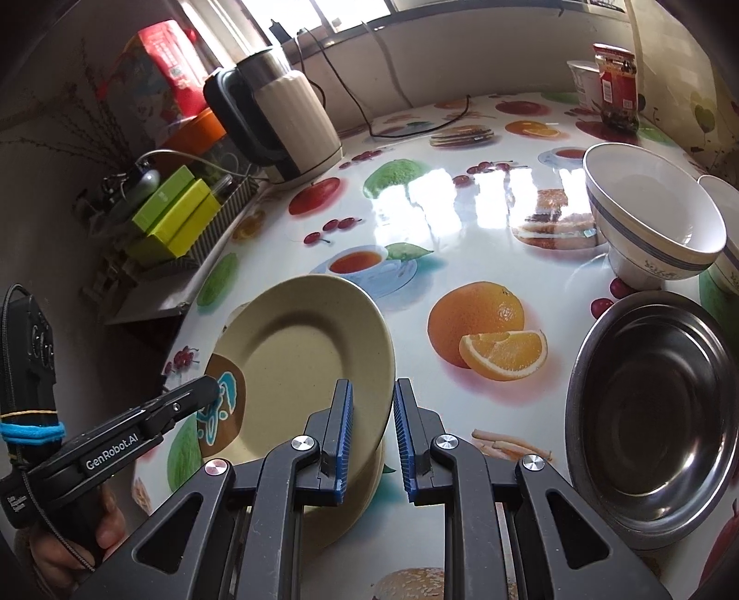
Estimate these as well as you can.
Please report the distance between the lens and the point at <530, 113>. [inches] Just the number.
12.4
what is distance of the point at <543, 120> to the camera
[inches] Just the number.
11.4
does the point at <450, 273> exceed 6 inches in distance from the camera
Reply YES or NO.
YES.
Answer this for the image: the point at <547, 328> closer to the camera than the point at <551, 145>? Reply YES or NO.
YES.
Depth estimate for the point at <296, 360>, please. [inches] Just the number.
6.5
